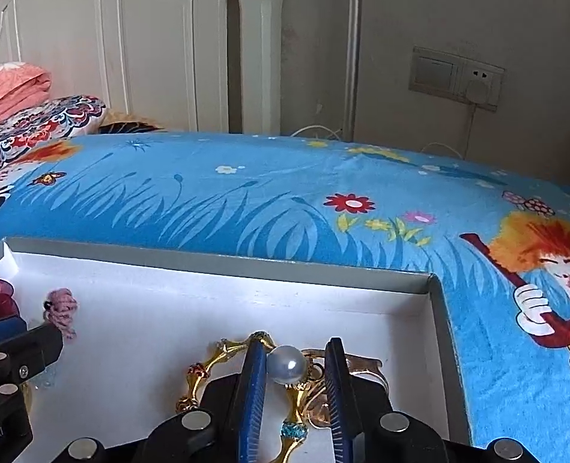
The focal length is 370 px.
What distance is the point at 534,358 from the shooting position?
16.9 centimetres

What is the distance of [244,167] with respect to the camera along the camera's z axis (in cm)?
36.1

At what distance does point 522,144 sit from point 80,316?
0.736m

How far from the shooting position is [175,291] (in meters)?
0.202

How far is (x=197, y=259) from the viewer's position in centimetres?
19.9

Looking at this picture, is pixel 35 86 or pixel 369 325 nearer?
pixel 369 325

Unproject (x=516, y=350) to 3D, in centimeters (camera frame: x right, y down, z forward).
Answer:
(13.4, 6.6, 17.5)

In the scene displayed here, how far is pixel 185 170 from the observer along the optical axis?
0.360m

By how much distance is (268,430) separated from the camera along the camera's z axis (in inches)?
5.56

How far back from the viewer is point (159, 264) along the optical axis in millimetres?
204

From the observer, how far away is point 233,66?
750mm

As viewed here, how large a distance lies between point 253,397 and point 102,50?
1.061m

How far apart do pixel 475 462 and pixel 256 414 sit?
52 millimetres

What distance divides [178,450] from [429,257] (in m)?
0.225

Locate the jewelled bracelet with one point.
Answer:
(196, 380)

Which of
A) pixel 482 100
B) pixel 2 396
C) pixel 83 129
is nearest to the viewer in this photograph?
pixel 2 396

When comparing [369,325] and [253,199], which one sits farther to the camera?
[253,199]

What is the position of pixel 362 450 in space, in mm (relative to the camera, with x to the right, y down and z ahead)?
(15, 43, 63)
